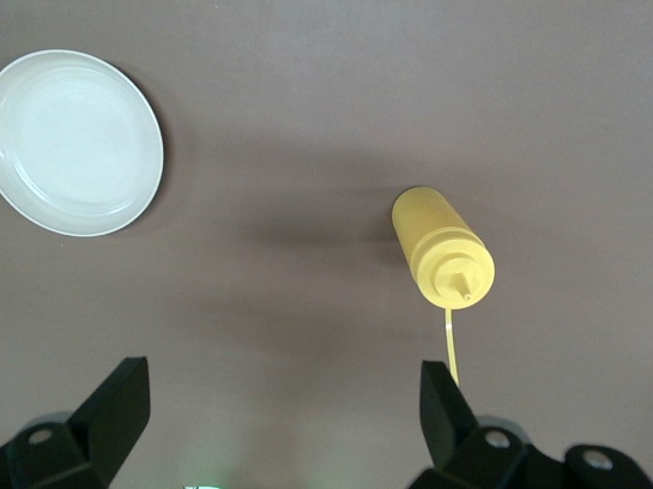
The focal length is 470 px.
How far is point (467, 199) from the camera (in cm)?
51.6
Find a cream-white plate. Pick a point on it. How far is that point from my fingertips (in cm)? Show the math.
Where the fingertips would meet: pixel (288, 372), depth ~ 16.4 cm
Cream-white plate: pixel (70, 138), depth ~ 50.6 cm
Forward = object depth - fingertip depth = 50.6 - 16.4 = 34.2 cm
Right of the fingertips ~ -26.3 cm
Down from the fingertips ~ -13.1 cm
Total distance = sqrt(forward**2 + right**2 + down**2) = sqrt(34.2**2 + (-26.3)**2 + (-13.1)**2) = 45.1 cm
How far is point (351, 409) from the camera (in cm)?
59.2
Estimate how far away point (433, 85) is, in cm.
48.5
